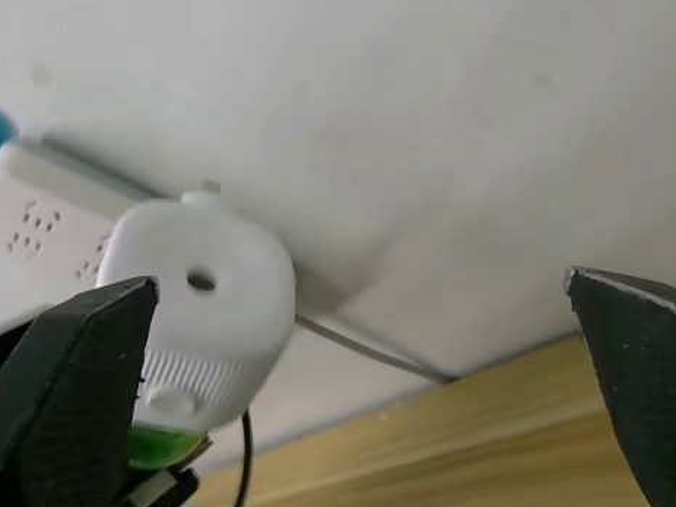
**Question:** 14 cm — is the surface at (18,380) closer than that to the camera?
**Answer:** yep

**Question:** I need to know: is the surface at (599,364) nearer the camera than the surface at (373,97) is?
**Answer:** yep

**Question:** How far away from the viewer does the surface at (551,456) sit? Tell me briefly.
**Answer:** Roughly 36.0 cm.

